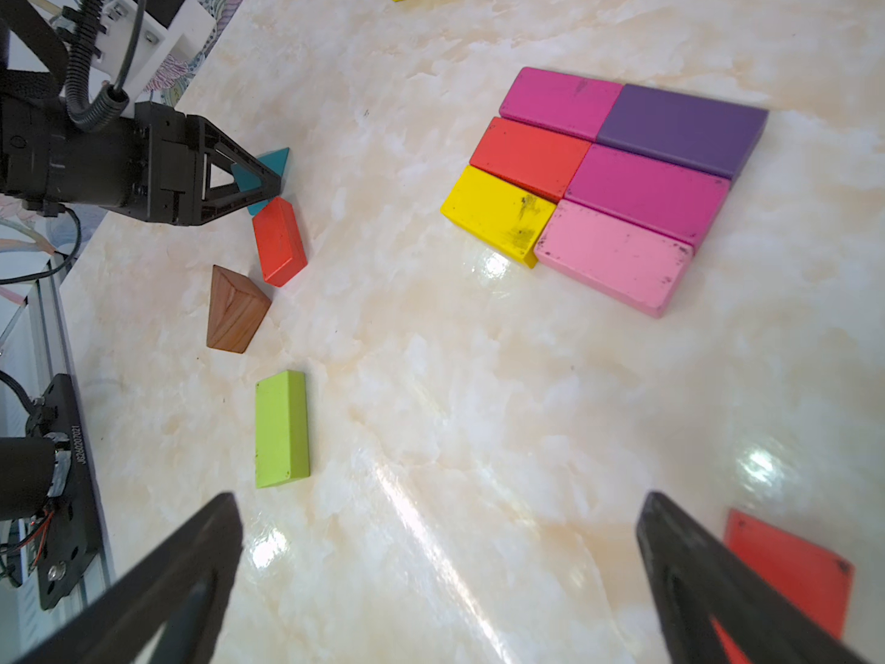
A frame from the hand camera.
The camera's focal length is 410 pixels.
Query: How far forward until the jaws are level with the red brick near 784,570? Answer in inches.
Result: The red brick near 784,570 is 0.6 inches ahead.
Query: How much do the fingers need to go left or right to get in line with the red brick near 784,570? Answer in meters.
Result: Best guess: 0.107 meters to the right.
